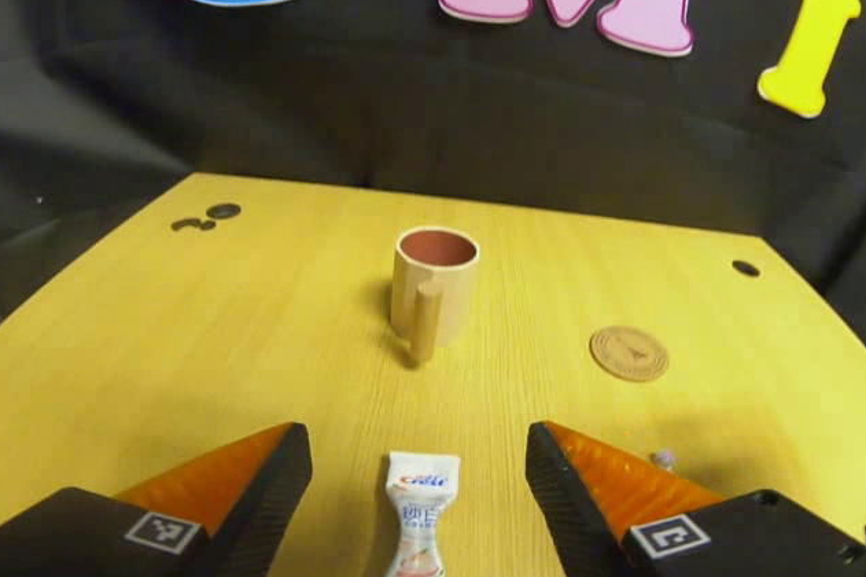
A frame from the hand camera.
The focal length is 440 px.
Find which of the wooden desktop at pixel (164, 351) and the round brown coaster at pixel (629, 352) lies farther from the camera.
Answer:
round brown coaster
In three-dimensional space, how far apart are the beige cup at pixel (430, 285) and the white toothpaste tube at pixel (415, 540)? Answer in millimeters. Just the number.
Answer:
215
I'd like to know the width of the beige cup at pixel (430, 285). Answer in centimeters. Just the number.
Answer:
7.1
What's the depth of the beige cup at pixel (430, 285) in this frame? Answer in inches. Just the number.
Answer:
13.5
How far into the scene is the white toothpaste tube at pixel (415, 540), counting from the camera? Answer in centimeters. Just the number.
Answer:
20.2
